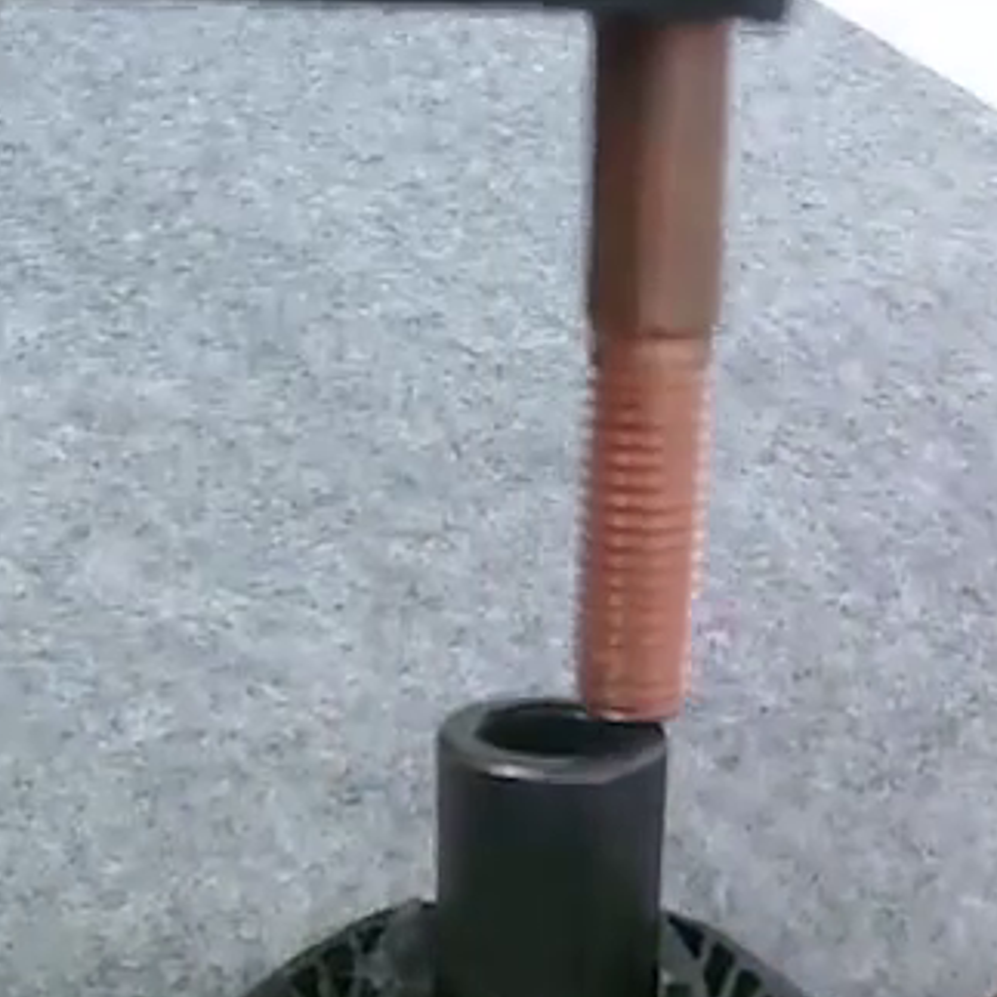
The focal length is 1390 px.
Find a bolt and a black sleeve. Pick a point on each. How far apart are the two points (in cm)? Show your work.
Bolt: pixel (646, 421), depth ≈ 11.3 cm
Black sleeve: pixel (550, 915), depth ≈ 11.5 cm
Offset in the image plane ≈ 4.1 cm
Depth offset = 11.5 - 11.3 = 0.2 cm
Total distance = √(offset in the image plane² + depth offset²) = √(4.1² + 0.2²) = 4.1 cm
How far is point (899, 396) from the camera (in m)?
0.433
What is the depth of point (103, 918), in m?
0.281
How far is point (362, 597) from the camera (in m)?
0.349
